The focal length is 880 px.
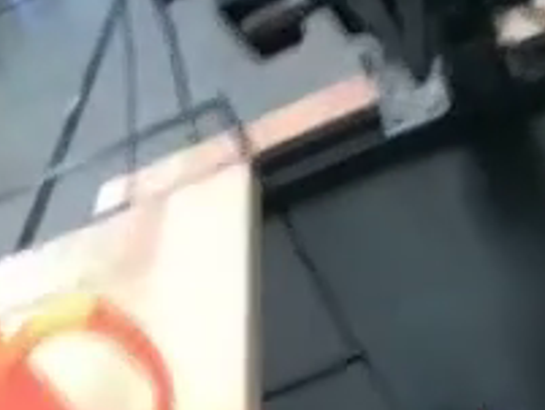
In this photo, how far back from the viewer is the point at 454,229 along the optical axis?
1.963ft

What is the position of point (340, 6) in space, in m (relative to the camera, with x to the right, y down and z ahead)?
(0.038, -0.105, 0.483)

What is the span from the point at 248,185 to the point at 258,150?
0.348m

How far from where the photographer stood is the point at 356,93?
2.740 feet

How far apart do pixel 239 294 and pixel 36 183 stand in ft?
9.171

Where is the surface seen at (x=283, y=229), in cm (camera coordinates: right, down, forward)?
(1.1, 2.0, 70.7)

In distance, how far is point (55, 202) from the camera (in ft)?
9.431

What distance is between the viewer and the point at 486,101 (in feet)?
2.284

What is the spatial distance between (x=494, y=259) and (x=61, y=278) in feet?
0.864

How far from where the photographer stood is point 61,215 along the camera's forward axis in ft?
9.129

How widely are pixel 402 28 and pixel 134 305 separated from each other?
200mm

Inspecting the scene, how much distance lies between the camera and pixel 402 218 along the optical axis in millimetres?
640

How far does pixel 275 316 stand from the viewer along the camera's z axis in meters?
0.616

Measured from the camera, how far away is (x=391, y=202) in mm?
664

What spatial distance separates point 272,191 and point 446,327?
25.8cm

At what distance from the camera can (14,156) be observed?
3450 mm

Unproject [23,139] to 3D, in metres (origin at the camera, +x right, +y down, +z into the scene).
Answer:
(-0.935, -0.238, 3.562)
